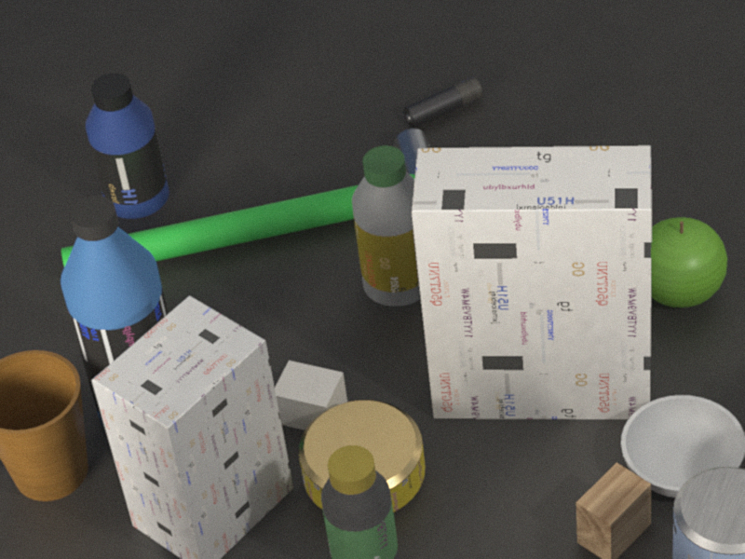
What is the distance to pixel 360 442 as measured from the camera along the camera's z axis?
143.4cm

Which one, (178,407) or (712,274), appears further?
(712,274)

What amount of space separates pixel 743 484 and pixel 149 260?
42.6 cm

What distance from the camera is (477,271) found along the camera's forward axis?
137.5 centimetres

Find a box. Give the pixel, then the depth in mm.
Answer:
[196, 431], 1327 mm

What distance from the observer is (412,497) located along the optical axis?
1.434 metres

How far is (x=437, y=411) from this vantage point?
1.481 m

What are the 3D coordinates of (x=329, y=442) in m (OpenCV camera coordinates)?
(-0.030, 0.112, 1.436)

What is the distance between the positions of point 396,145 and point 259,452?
1.176 ft

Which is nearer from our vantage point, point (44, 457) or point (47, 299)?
point (44, 457)

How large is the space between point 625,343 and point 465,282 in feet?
0.396

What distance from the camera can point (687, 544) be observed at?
125.7 centimetres

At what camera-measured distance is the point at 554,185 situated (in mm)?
1343

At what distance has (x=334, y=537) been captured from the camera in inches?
53.64

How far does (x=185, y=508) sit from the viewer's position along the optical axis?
4.465ft

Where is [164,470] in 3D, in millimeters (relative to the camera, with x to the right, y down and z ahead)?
(-134, 123, 1346)

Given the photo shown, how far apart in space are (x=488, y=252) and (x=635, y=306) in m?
0.108

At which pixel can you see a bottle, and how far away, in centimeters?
[358, 507], 133.7 centimeters

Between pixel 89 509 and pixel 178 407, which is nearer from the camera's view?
pixel 178 407
